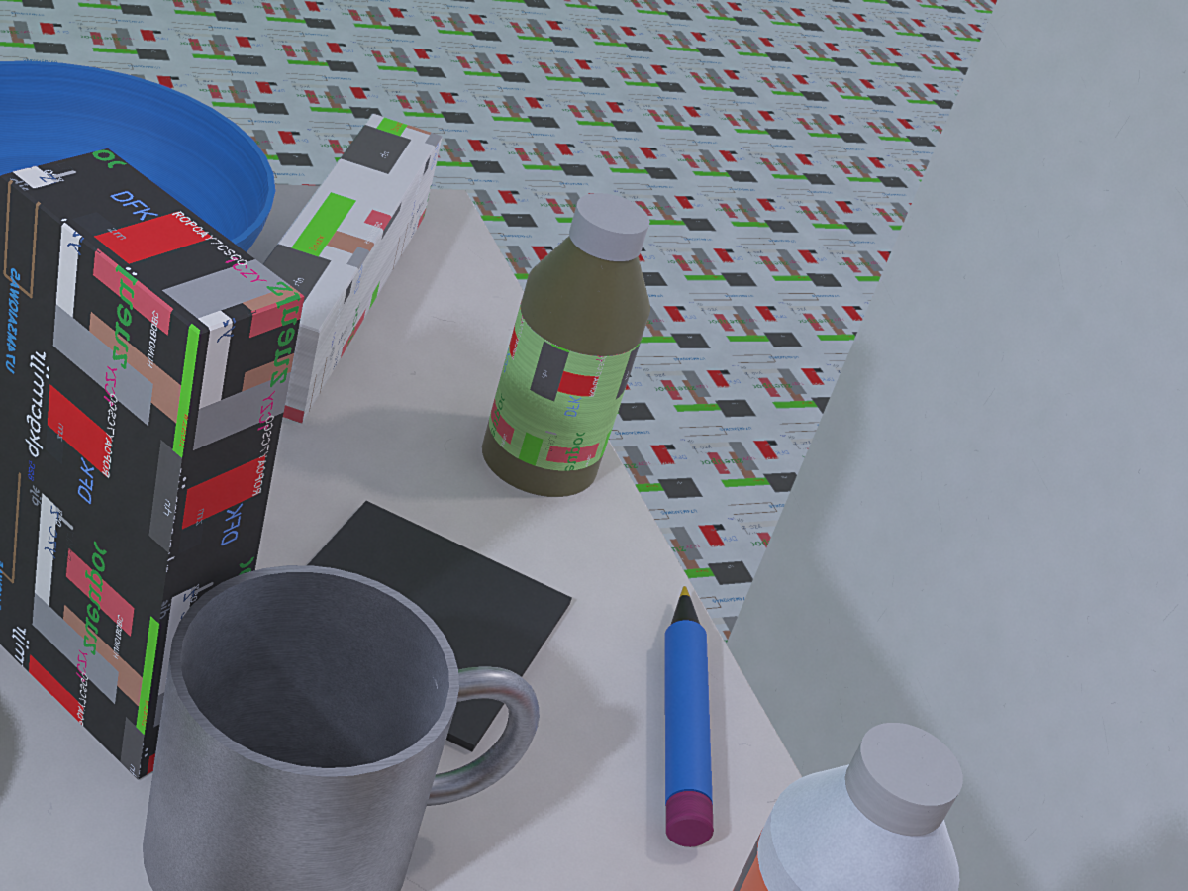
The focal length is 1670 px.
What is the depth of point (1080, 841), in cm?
93.8
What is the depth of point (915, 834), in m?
0.462
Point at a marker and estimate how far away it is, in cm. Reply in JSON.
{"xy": [687, 729], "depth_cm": 60.7}
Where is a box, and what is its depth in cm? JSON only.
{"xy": [351, 245], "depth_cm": 74.4}
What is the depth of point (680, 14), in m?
3.282
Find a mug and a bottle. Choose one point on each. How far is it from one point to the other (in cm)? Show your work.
Mug: at (311, 706), depth ≈ 55.7 cm
Bottle: at (571, 352), depth ≈ 67.4 cm
Gap across the image ≈ 15.1 cm
Depth gap = 67.4 - 55.7 = 11.7 cm
Distance = √(gap across the image² + depth gap²) = √(15.1² + 11.7²) = 19.1 cm
